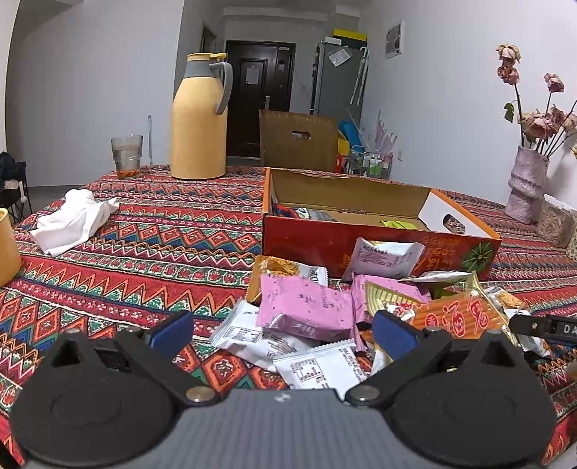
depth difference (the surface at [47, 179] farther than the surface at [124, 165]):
189.9cm
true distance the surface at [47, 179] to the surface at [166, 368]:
389.9cm
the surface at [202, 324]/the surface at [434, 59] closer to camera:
the surface at [202, 324]
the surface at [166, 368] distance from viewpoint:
6.7cm
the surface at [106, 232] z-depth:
35.5cm
